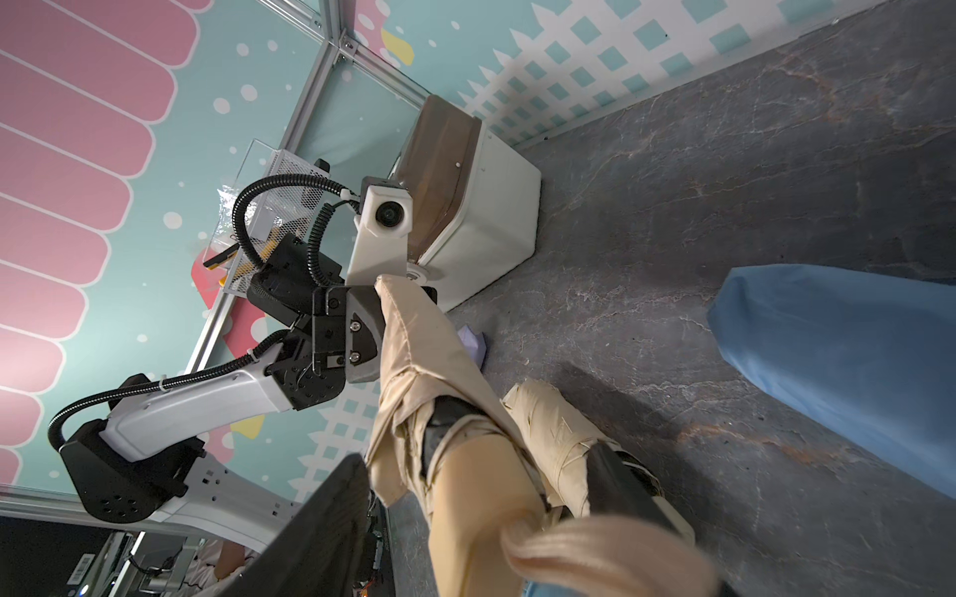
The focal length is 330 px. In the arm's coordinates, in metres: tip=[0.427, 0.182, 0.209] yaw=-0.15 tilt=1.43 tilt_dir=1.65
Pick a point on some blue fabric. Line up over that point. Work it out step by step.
Blue fabric: pixel (841, 341)
Where the gripper would land: (473, 480)
Error right in the image ≈ 0.080 m
Error up in the image ≈ 0.063 m
Image right, in the arm's axes = (cos(yaw), sin(yaw)) = (cos(-0.15), sin(-0.15)) = (0.989, -0.149)
Image up, in the arm's axes = (-sin(yaw), cos(yaw)) = (0.149, 0.989)
Move = error right × image right + error up × image up = 0.080 × (0.989, -0.149) + 0.063 × (0.149, 0.989) = (0.089, 0.050) m
New position = tip + move = (0.427, 0.182) + (0.089, 0.050) = (0.516, 0.232) m
Distance to move = √(0.089² + 0.050²) = 0.102 m
Lined up to begin with (within 0.02 m)? 0.102 ≥ 0.02, so no
